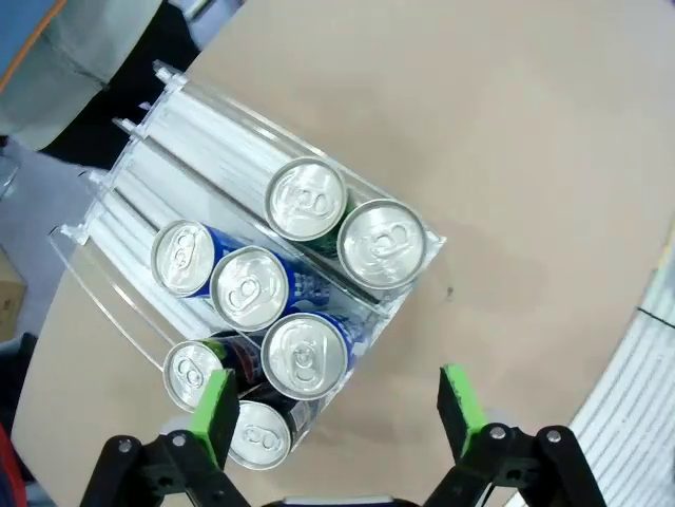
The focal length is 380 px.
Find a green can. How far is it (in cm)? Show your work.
Location: (308, 203)
Opposite edges: (295, 241), (323, 160)
Span in the image = √((323 - 295)² + (241 - 160)²) = 86 px
Actual span ≈ 5.2 cm
Distance from the camera = focal length · actual span / span in the image = 380 · 5.2 / 86 = 23.0 cm
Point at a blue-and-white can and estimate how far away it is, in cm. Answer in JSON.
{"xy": [186, 252], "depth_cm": 23.7}
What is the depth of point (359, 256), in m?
0.216
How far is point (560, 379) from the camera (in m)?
0.317
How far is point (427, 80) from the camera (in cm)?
36.5
